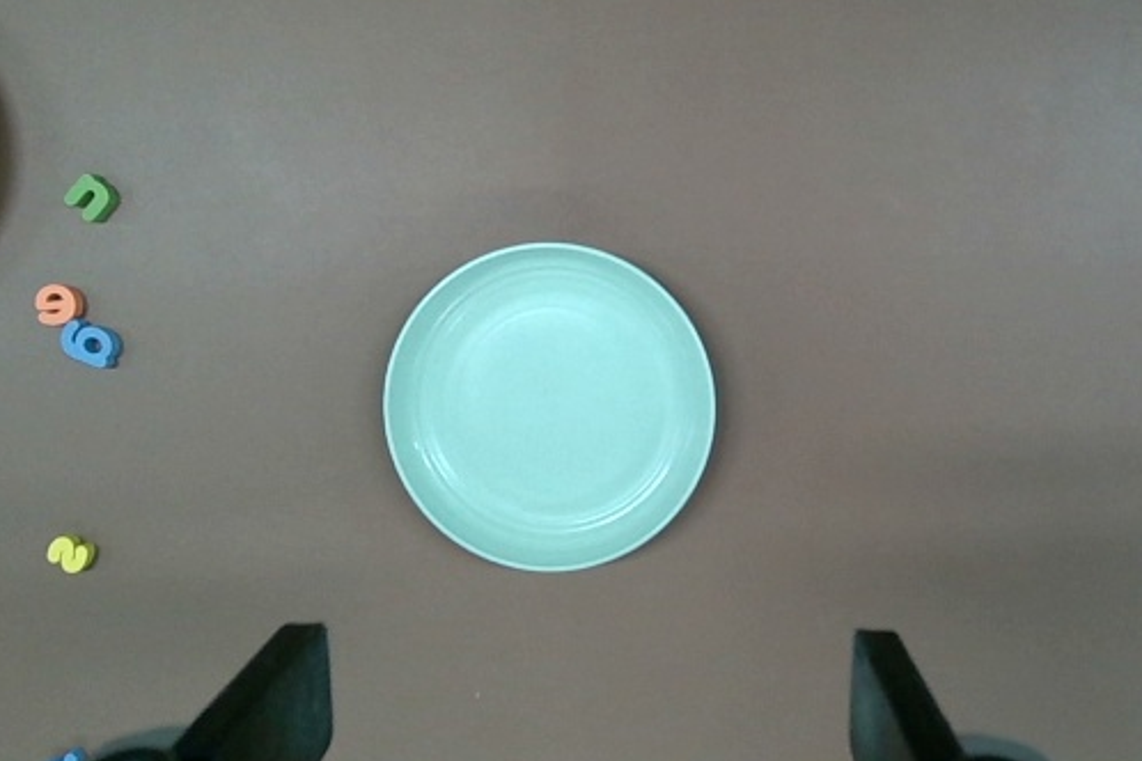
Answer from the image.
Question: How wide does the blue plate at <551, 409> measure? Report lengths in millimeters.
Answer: 200 mm

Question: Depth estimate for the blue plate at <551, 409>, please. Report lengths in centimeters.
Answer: 55.2 cm

